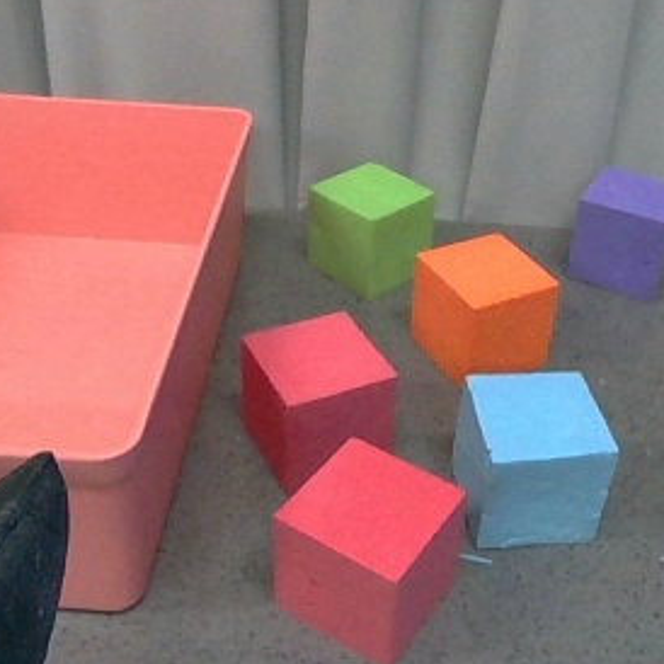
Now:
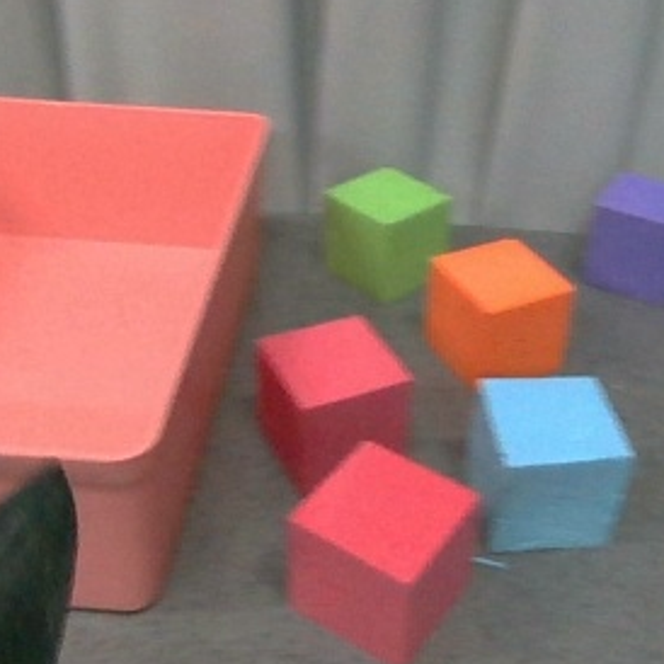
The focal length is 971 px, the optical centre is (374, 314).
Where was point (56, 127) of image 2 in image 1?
[38, 122]
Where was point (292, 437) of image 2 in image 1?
[277, 435]
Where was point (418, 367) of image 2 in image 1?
[403, 363]
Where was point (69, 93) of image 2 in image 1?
[49, 88]
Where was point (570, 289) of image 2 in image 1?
[555, 284]
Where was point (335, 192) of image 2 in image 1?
[319, 188]
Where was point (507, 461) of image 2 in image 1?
[493, 457]
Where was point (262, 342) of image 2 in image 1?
[247, 339]
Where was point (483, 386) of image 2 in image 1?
[469, 382]
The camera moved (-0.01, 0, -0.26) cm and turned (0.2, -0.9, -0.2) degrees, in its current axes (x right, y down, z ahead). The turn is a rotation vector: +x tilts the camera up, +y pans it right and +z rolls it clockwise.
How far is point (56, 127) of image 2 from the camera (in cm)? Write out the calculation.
Same point in image 1: (38, 122)
Lens distortion: small
With the camera's turn undone = (38, 122) rotated by (-0.2, 0.9, 0.2) degrees = (56, 125)
Disparity in y = 125 - 127 = -2 px, too small to triangulate
Estimated depth ≈ 64.3 cm
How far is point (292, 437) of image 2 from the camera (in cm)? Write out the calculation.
Same point in image 1: (277, 435)
Lens distortion: small
With the camera's turn undone = (277, 435) rotated by (-0.2, 0.9, 0.2) degrees = (292, 438)
Disparity in y = 438 - 437 = 1 px, too small to triangulate
Estimated depth ≈ 48.0 cm
